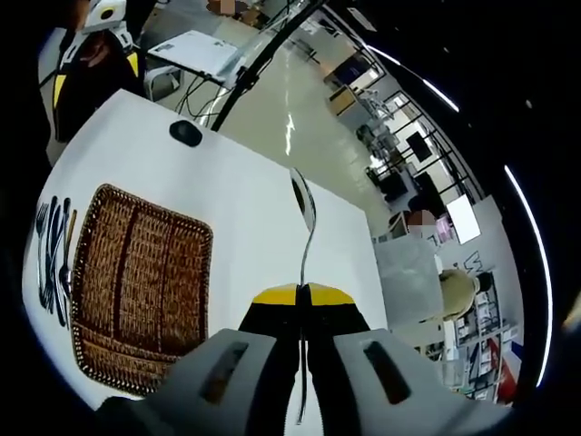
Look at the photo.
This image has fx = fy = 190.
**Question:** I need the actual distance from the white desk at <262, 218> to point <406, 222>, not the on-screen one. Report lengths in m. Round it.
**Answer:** About 1.46 m, straight-line.

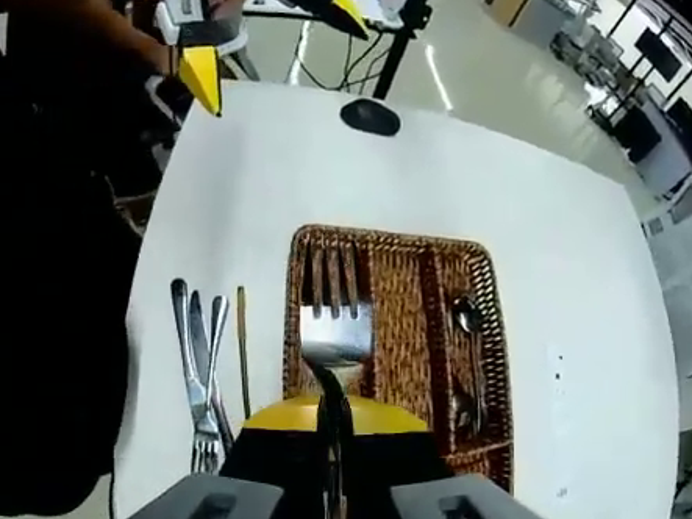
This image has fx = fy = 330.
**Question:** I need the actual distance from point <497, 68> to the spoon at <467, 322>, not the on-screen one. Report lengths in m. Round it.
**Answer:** About 3.30 m, straight-line.

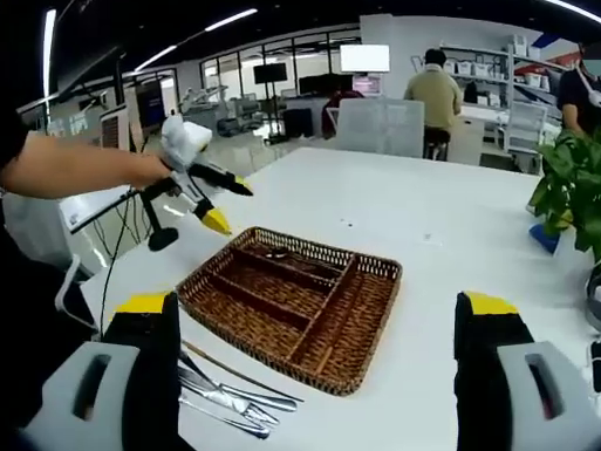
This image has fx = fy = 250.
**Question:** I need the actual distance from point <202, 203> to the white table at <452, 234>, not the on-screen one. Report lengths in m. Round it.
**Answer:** About 0.57 m, straight-line.

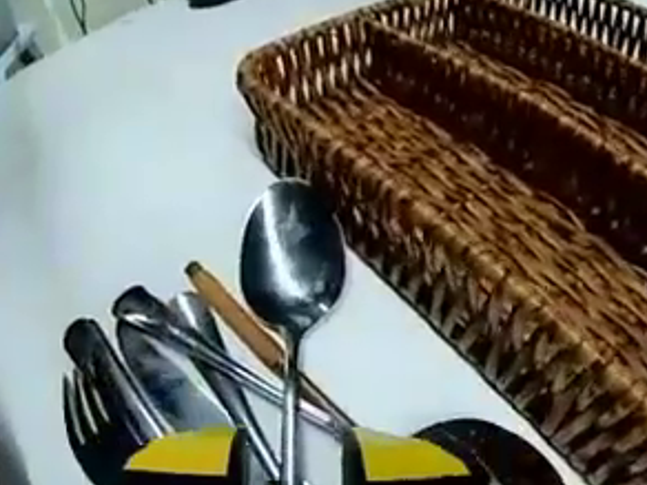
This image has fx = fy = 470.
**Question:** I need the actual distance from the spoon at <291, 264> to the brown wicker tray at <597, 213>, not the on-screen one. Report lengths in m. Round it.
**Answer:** About 0.13 m, straight-line.

